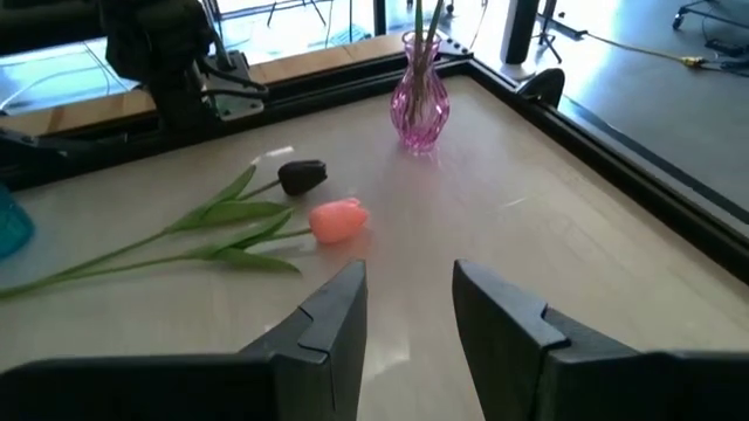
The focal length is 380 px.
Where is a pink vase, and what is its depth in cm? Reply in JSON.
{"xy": [419, 115], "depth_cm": 38.7}
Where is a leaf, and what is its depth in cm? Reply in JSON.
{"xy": [246, 261], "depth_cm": 30.4}
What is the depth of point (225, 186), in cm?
38.1
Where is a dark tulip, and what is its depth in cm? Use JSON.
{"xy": [302, 174], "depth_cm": 34.9}
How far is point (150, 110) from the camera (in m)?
0.46
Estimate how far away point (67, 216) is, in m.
0.36
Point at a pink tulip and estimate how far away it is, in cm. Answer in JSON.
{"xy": [339, 216], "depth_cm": 31.1}
